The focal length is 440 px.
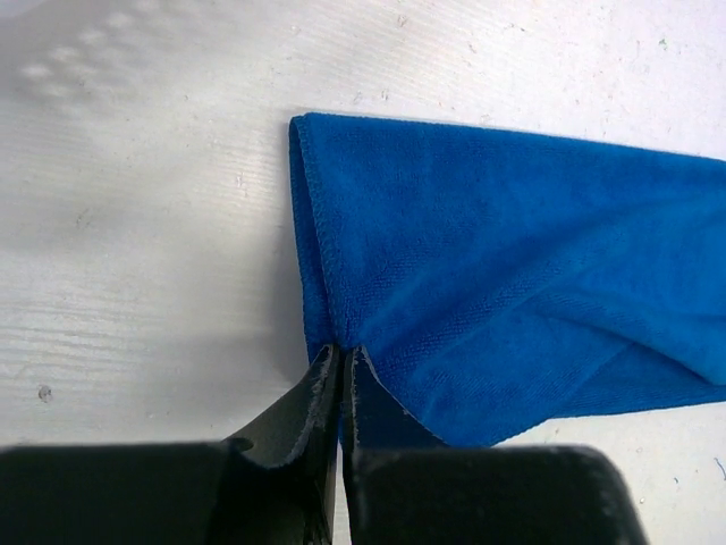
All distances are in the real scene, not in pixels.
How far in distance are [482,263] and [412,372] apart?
0.189 feet

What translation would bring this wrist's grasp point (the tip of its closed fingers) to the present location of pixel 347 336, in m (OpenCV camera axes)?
(-0.001, 0.000, 0.028)

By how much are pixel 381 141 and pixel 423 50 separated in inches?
1.72

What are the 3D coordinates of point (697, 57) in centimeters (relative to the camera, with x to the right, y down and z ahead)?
(17.9, -12.0, 24.0)

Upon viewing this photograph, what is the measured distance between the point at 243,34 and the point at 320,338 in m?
0.116

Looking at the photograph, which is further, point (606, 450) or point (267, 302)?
point (606, 450)

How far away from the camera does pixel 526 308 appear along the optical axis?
0.208m

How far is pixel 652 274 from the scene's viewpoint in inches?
9.40

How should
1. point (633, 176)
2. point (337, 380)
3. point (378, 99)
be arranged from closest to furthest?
point (337, 380) → point (378, 99) → point (633, 176)

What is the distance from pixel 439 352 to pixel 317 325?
56 mm

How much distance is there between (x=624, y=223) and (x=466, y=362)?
0.362ft

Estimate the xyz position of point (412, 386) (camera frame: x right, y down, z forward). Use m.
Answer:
(0.018, 0.048, 0.191)

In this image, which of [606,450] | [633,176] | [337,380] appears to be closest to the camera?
[337,380]

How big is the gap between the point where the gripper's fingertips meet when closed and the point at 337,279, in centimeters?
3.4

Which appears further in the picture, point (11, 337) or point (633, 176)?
point (633, 176)

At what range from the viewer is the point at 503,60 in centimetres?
19.8

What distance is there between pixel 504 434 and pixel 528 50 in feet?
0.597

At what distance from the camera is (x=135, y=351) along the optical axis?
0.159m

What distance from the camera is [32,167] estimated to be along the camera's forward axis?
0.141m

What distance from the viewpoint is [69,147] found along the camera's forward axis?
0.473 feet

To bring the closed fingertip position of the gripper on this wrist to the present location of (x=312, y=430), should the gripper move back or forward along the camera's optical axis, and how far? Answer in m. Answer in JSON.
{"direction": "back", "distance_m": 0.070}

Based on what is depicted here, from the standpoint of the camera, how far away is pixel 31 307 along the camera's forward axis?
146 millimetres

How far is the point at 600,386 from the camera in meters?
0.234

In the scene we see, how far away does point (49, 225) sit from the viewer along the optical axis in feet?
0.475

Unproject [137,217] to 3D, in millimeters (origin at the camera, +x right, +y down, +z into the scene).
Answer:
(-82, -21, 154)

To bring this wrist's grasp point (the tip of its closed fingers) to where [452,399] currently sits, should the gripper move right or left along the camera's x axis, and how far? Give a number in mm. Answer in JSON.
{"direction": "right", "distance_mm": 45}
